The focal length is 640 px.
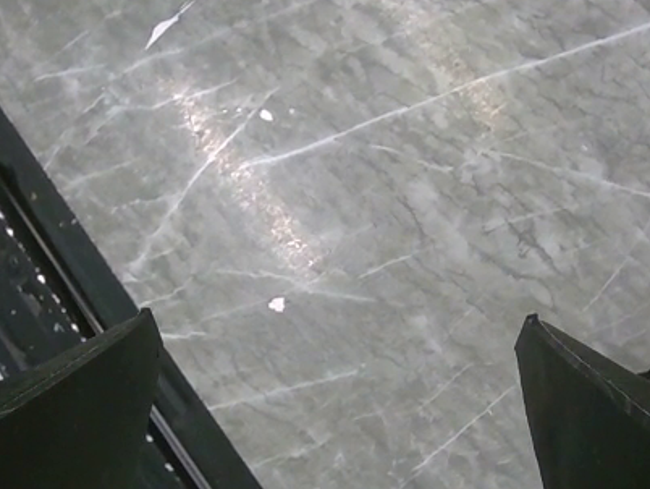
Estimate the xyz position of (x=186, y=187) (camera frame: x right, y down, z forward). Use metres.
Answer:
(-0.080, -0.033, 0.378)

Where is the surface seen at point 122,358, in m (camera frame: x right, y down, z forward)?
(-0.041, 0.023, 0.130)

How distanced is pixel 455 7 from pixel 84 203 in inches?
9.72

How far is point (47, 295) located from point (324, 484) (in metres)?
0.21

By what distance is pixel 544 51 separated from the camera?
31.9 centimetres

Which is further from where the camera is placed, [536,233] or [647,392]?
[536,233]

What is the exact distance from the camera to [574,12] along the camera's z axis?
1.033 feet

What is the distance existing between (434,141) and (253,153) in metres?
0.10

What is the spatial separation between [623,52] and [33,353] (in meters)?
0.38

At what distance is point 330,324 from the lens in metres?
0.35

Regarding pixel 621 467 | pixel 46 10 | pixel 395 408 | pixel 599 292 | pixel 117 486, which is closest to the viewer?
pixel 621 467

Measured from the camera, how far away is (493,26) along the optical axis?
1.072ft

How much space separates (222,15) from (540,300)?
24.0cm

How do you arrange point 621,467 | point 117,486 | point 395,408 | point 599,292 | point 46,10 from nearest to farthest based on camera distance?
point 621,467
point 117,486
point 599,292
point 395,408
point 46,10

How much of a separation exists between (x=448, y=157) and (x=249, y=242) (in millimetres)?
121

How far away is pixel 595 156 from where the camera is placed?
0.31 metres

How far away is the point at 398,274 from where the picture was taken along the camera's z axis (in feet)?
1.11

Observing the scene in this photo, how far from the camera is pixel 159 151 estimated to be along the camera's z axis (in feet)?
1.26

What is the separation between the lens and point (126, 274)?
1.274 ft

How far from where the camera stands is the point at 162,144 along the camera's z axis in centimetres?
38.3

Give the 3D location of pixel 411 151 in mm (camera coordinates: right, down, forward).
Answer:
(46, -49, 338)

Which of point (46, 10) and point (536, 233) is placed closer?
point (536, 233)
